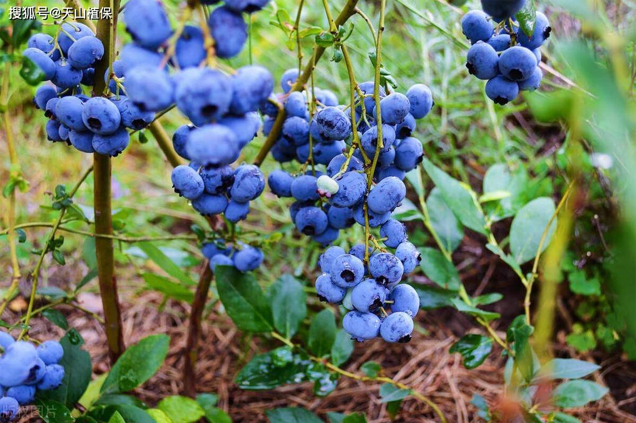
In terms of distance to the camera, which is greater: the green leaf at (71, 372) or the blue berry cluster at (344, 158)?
The green leaf
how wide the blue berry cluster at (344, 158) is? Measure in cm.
Roughly 8 cm
